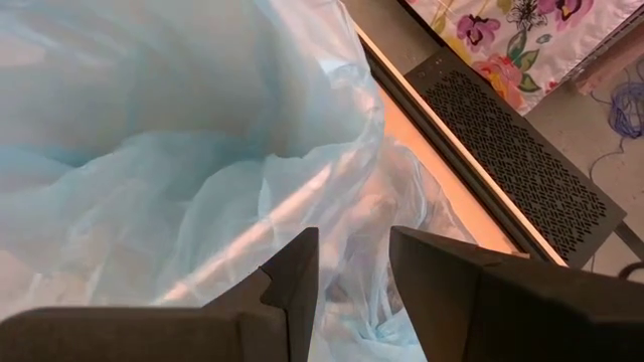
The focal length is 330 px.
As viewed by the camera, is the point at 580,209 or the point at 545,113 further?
the point at 545,113

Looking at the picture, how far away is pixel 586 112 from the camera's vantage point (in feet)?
5.100

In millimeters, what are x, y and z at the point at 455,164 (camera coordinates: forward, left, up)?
(481, -197, 29)

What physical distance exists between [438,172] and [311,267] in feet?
1.435

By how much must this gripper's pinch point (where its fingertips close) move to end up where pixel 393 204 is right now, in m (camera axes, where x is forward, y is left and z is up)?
(0.276, -0.074, -0.006)

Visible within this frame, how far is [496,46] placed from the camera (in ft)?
3.937

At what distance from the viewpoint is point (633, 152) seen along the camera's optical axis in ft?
4.928

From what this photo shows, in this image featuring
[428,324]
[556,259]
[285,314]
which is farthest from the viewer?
[556,259]

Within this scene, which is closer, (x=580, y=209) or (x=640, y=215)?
(x=580, y=209)

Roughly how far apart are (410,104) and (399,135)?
2.08 inches

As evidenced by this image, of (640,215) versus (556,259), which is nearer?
(556,259)

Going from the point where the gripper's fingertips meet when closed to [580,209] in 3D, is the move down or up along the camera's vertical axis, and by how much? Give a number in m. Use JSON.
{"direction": "down", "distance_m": 0.042}

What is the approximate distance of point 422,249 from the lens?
0.270 ft

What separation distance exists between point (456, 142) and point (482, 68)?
1.004 m

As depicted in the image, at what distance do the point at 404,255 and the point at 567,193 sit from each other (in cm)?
87.7

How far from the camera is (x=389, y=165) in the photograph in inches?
17.20

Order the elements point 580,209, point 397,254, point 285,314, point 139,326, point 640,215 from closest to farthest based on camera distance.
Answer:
point 139,326 < point 285,314 < point 397,254 < point 580,209 < point 640,215

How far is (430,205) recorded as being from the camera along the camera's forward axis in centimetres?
38.6

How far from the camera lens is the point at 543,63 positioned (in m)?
1.066

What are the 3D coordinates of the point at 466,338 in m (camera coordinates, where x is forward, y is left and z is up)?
(0.061, -0.027, -0.029)

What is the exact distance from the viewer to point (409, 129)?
0.502 m

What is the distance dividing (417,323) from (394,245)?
0.95 inches

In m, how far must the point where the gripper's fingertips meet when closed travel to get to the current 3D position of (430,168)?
0.405

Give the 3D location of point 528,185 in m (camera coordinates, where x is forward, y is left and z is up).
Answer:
(0.766, -0.489, -0.004)

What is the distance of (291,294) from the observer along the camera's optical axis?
6.3 centimetres

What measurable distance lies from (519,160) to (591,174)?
985 millimetres

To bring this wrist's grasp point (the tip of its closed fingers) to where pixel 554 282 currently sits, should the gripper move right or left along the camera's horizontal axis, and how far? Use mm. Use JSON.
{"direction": "right", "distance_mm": 26}
